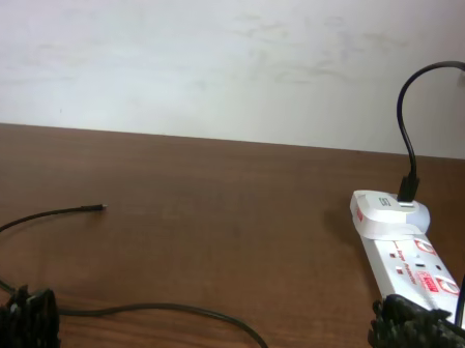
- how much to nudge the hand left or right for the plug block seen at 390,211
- Approximately 0.170 m to the right.
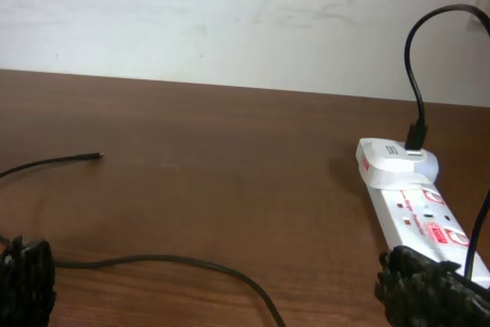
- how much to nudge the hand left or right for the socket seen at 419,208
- Approximately 0.183 m to the right.
